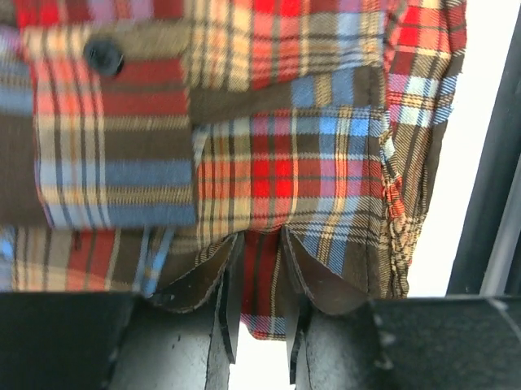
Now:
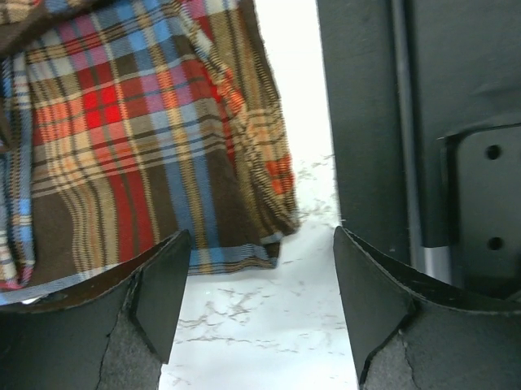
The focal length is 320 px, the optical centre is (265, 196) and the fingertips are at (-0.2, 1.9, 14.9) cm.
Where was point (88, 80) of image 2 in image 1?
[262, 146]
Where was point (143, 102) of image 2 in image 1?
[317, 185]
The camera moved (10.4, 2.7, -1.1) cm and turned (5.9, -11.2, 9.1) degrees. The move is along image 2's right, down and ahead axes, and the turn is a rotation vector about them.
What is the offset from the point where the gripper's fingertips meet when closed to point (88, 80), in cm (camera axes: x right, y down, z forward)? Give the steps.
In image 1: (262, 146)
Lens distortion: small
Without the rotation = (262, 146) rotated by (-5.9, 11.2, -9.1) degrees = (319, 175)
Disparity in x = 319 - 88 = 231 px
Pixels from centre = 319 - 265 = 54 px
Depth = (focal length · move right - pixels from centre · move ahead) / disparity = (320 · 10.4 - 54 · (-1.1)) / 231 = (3328 - (-59.4)) / 231 = 3387.4 / 231 = 14.7 cm
Right of the camera = (x - centre x) · depth / focal length = (88 - 265) · 14.7 / 320 = -8.1 cm
Down from the camera = (y - centre y) · depth / focal length = (80 - 196) · 14.7 / 320 = -5.3 cm
From the fingertips = (right, down, depth) - fingertips = (-8.1, -5.3, 14.7) - (-0.2, 1.9, 14.9) = (-7.9, -7.2, -0.2) cm
Would the fingertips close on that exact spot? no
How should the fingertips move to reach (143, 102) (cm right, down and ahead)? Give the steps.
In image 1: (317, 185)
Lens distortion: small
Without the rotation = (317, 185) rotated by (-5.9, 11.2, -9.1) degrees = (384, 205)
Disparity in x = 384 - 143 = 241 px
Pixels from centre = 384 - 265 = 119 px
Depth = (focal length · move right - pixels from centre · move ahead) / disparity = (320 · 10.4 - 119 · (-1.1)) / 241 = (3328 - (-130.9)) / 241 = 3458.9 / 241 = 14.4 cm
Right of the camera = (x - centre x) · depth / focal length = (143 - 265) · 14.4 / 320 = -5.5 cm
Down from the camera = (y - centre y) · depth / focal length = (102 - 196) · 14.4 / 320 = -4.2 cm
From the fingertips = (right, down, depth) - fingertips = (-5.5, -4.2, 14.4) - (-0.2, 1.9, 14.9) = (-5.3, -6.1, -0.5) cm
Would the fingertips close on that exact spot? no
